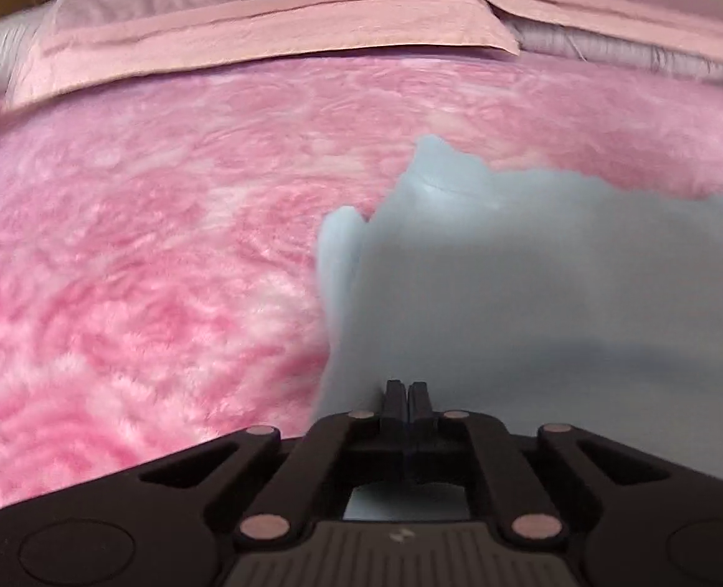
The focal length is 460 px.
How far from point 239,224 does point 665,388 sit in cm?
25.0

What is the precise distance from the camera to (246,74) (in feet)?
1.809

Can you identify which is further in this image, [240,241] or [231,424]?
[240,241]

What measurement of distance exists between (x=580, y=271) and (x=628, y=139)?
321 millimetres

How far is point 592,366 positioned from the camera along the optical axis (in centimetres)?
17.4

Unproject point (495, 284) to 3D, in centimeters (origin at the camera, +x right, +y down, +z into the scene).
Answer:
(6.3, -0.4, 21.4)

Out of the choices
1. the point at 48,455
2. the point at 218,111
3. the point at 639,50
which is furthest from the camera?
the point at 639,50

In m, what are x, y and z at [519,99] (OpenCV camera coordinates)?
(0.187, -0.234, 0.503)

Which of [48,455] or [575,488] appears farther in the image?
[48,455]

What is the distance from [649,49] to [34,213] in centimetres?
96.8

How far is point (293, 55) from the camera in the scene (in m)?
0.600

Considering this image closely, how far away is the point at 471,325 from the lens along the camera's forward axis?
0.195m

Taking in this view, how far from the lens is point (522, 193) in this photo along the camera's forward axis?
11.06 inches

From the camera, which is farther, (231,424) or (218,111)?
(218,111)

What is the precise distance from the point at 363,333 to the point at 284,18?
0.528 meters

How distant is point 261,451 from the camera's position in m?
0.087

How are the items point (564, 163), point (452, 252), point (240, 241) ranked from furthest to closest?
point (564, 163), point (240, 241), point (452, 252)

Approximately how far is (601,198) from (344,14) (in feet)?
1.494

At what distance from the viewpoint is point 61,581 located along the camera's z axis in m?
0.044

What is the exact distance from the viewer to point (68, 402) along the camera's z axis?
0.172 meters

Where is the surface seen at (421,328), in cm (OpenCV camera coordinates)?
(2.5, 1.5, 19.3)

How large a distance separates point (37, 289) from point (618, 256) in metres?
0.339

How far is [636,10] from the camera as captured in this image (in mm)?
602
